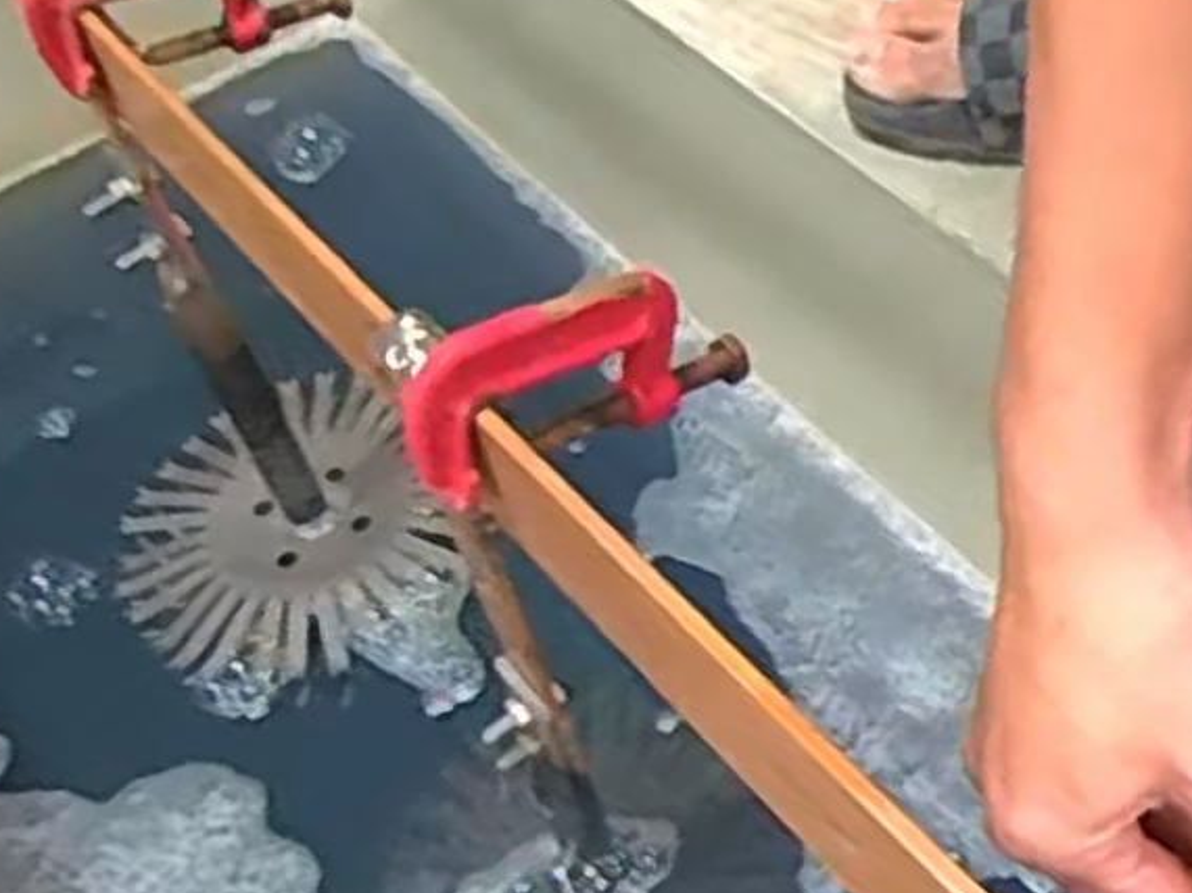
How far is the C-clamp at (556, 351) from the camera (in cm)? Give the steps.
Edge pixels: (404, 447), (679, 319)
Actual span ≈ 9.2 cm
Apparent span = √((679 - 404)² + (447 - 319)²) = 303 px
Focal length ≈ 1540 px
Distance = focal length × actual span / apparent span = 1540 × 9.2 / 303 = 46.8 cm
